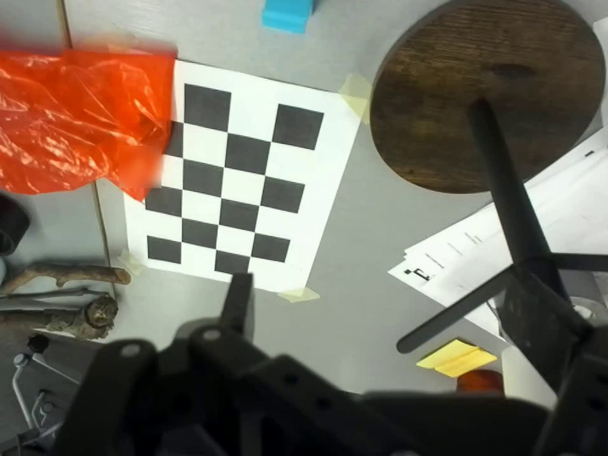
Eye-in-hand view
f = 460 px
Based on this photo, what's the distance between the spot at pixel (529, 396) and the thin rod at (456, 310)? (Unit: centimetres) Format: JSON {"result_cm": 36.5}
Estimate how far from the lens the thin rod at (456, 310) is. (Unit: centimetres) Format: JSON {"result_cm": 24.9}
Say which is more distant from the camera: the spot at pixel (137, 59) or the spot at pixel (529, 396). Format: JSON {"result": "spot at pixel (529, 396)"}
Let me know the depth of the spot at pixel (492, 177). (Unit: centimetres) Format: JSON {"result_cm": 29.8}
Range to the spot at pixel (459, 313)? (Unit: centimetres) Format: JSON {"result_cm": 25.0}
I'd like to know the distance between the spot at pixel (72, 156) and the spot at pixel (492, 177). (Unit: centimetres) Format: JSON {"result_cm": 36.1}
